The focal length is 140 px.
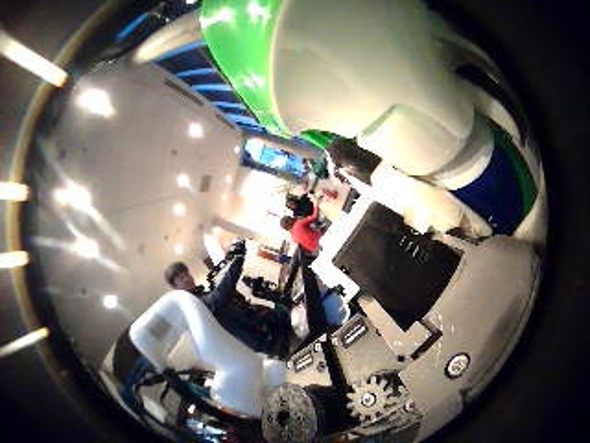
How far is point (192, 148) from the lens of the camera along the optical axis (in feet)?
10.29

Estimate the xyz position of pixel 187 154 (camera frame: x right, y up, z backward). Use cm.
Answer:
(-292.2, 175.2, -303.0)

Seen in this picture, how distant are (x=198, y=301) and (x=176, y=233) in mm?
4760

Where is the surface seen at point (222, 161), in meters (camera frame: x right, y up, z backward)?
(-2.712, 2.139, -4.726)

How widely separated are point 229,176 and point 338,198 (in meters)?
5.45

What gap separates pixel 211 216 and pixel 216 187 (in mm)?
1208

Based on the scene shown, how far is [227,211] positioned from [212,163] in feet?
7.88

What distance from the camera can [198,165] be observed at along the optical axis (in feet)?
11.88

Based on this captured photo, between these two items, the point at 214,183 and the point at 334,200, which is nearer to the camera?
the point at 334,200

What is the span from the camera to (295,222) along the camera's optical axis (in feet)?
6.20

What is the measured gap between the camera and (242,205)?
237.38 inches

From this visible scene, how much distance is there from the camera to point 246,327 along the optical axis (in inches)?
27.58

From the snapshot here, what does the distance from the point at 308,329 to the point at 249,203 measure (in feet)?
19.64

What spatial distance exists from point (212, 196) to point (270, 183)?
239.2 centimetres

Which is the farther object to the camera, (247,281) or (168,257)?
(168,257)

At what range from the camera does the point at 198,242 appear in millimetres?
4746

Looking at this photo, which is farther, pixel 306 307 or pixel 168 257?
pixel 168 257

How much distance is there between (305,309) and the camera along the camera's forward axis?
589 mm

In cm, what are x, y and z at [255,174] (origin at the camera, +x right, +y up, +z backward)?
(-169.3, 191.3, -587.3)

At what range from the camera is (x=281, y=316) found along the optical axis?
838mm

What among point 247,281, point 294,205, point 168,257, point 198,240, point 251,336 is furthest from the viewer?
point 198,240

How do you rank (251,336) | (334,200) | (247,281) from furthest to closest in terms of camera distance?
(334,200) > (247,281) > (251,336)

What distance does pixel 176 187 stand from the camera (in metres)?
3.07
